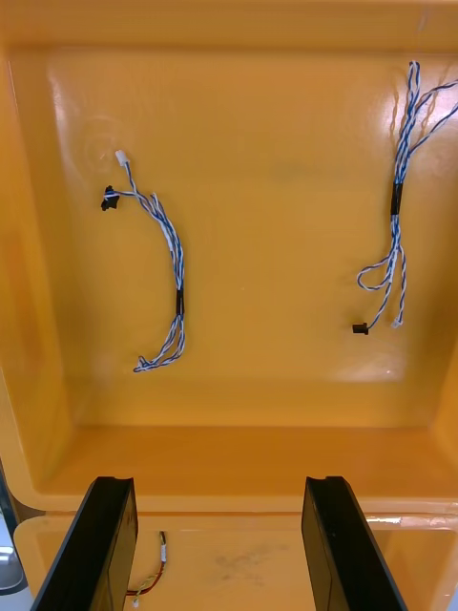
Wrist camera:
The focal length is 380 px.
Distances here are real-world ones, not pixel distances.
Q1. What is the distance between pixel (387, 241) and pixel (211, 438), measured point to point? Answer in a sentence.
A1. As the crow flies, pixel (387, 241) to pixel (211, 438) is 19.9 centimeters.

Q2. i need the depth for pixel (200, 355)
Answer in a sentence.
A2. Pixel (200, 355) has a depth from the camera of 28.5 centimeters.

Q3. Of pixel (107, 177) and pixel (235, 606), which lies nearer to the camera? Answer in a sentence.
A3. Depth-wise, of pixel (107, 177) and pixel (235, 606), the nearer is pixel (107, 177).

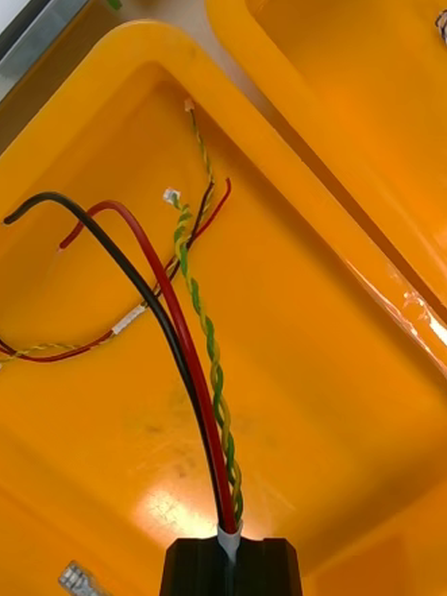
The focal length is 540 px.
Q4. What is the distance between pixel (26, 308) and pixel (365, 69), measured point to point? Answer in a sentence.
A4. As the crow flies, pixel (26, 308) to pixel (365, 69) is 22.5 centimeters.

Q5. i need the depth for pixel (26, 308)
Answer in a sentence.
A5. Pixel (26, 308) has a depth from the camera of 31.1 centimeters.

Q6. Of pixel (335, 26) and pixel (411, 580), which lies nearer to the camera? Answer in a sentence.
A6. Depth-wise, of pixel (335, 26) and pixel (411, 580), the nearer is pixel (335, 26).

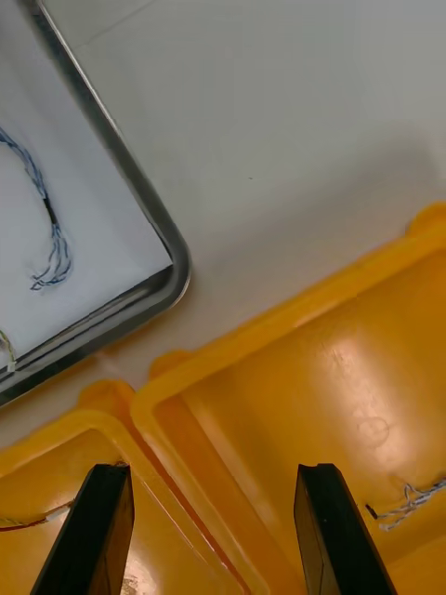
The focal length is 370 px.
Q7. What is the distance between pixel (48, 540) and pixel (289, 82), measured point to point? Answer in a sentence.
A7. As the crow flies, pixel (48, 540) to pixel (289, 82) is 45.3 centimeters.

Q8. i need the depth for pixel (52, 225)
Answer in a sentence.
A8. Pixel (52, 225) has a depth from the camera of 28.3 centimeters.

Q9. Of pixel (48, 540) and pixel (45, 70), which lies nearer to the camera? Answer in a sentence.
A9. Depth-wise, of pixel (48, 540) and pixel (45, 70), the nearer is pixel (45, 70).

